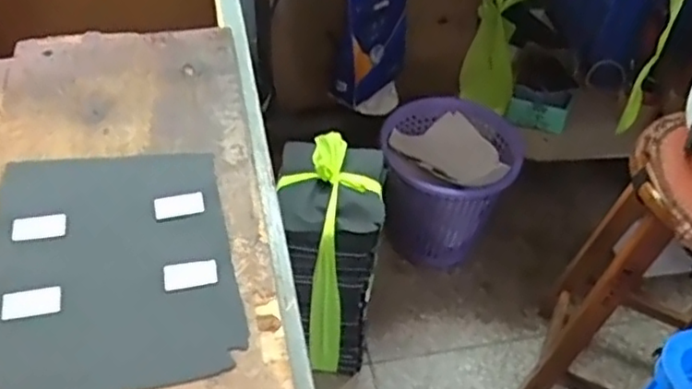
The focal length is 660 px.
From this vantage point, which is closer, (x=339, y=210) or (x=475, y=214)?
(x=339, y=210)

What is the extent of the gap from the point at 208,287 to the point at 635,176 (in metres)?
0.628

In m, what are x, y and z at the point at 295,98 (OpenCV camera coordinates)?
(-0.135, -0.259, 1.779)

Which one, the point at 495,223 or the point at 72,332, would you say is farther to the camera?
the point at 495,223

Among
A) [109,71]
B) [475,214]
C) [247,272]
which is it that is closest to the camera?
[247,272]

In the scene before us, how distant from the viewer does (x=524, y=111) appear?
158.3cm

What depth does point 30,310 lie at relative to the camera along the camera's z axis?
44.4 cm

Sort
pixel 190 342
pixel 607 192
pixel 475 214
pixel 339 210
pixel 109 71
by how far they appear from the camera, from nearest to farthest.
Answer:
pixel 190 342, pixel 109 71, pixel 339 210, pixel 475 214, pixel 607 192

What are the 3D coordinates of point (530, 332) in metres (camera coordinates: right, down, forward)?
(0.387, 0.288, 1.383)

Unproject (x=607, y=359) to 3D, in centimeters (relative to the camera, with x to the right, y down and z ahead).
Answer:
(52.4, 33.2, 132.7)

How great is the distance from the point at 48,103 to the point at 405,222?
915 mm

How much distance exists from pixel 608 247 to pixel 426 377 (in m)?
0.424

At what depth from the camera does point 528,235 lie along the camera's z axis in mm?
1575

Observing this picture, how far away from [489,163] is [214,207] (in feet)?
3.391

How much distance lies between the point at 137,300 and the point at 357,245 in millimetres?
588

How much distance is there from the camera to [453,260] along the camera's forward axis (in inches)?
57.95

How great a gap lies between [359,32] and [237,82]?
2.602 feet

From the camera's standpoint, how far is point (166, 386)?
41.6 cm

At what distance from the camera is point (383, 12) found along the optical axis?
4.733 feet

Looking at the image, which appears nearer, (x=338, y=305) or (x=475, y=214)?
(x=338, y=305)

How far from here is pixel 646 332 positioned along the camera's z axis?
1.354m

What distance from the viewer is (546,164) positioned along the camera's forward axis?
4.807ft

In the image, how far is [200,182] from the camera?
1.768ft
